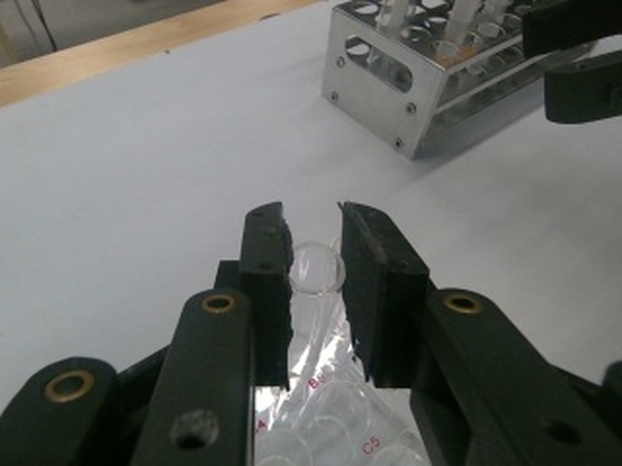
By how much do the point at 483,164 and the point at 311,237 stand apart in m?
0.146

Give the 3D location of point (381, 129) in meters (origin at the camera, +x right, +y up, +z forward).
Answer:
(0.052, 0.078, 0.324)

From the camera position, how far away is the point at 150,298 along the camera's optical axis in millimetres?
225

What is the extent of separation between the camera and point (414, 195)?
0.294m

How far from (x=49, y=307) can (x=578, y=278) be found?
0.301 metres

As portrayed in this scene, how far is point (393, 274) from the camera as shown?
0.078m

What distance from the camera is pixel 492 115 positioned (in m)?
0.360

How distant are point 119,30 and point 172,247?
1.930 m

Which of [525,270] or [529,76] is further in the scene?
[529,76]

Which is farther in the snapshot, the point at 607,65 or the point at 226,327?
the point at 607,65

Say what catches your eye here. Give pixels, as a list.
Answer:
- clear glass tube (315, 276)

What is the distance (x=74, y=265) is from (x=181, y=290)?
67mm

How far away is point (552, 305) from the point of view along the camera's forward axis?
24.7cm

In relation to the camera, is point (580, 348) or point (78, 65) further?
point (78, 65)

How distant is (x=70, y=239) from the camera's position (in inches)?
9.62

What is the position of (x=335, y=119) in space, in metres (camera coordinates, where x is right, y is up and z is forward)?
(0.019, 0.091, 0.340)

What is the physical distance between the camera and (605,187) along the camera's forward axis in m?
0.315

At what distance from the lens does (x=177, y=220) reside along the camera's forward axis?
262 mm
